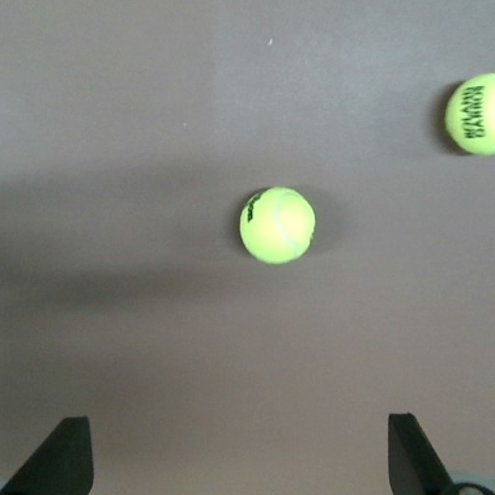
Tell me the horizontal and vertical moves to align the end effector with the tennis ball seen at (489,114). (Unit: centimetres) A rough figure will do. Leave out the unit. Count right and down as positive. [19, -13]
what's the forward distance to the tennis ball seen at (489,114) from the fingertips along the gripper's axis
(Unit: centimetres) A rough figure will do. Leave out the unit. 26
